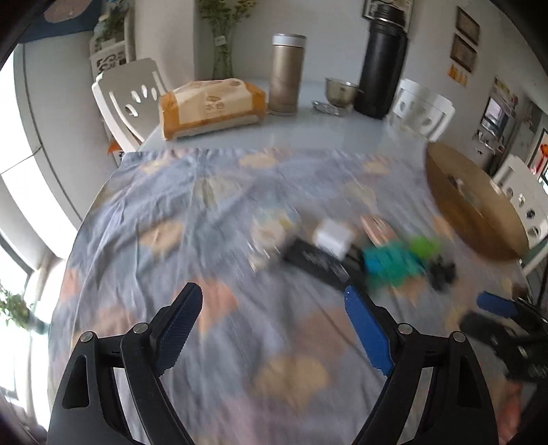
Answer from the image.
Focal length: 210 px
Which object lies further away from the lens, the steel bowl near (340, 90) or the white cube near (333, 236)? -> The steel bowl, it's more distant.
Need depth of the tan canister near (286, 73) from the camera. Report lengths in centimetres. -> Around 35.6 centimetres.
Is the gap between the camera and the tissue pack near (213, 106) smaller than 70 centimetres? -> Yep
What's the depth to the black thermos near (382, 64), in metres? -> Roughly 0.389 metres from the viewpoint.
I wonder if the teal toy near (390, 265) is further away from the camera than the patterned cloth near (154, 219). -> Nope
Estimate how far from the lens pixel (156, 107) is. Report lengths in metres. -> Its depth is about 0.535 metres.
